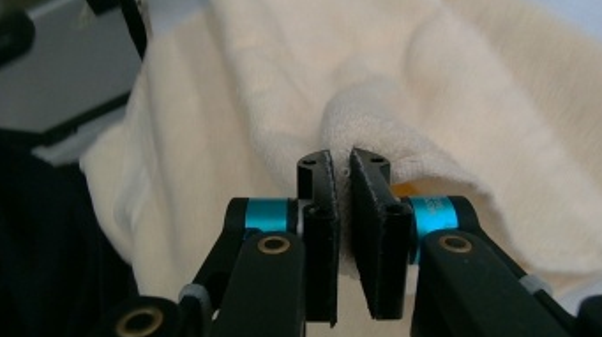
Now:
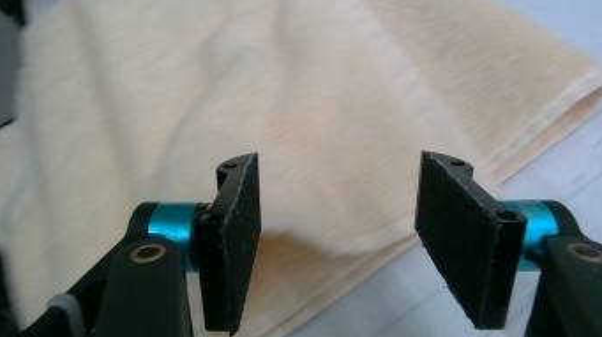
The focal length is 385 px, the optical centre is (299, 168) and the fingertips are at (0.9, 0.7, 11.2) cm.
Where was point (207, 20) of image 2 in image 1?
[334, 53]
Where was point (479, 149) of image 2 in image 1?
out of view
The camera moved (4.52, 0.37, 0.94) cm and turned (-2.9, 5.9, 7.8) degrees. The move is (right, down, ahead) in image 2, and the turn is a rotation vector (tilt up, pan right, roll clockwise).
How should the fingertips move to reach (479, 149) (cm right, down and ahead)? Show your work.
In image 1: out of view, so can't triangulate
Depth by eye ~ 16.2 cm
Right of the camera = (x - centre x) * depth / focal length = (479 - 299) * 16.2 / 385 = 7.6 cm
Down from the camera = (y - centre y) * depth / focal length = (149 - 168) * 16.2 / 385 = -0.8 cm
From the fingertips = (right, down, depth) - fingertips = (7.6, -0.8, 16.2) - (0.9, 0.7, 11.2) = (6.7, -1.5, 5.0) cm
Would the fingertips close on that exact spot? no
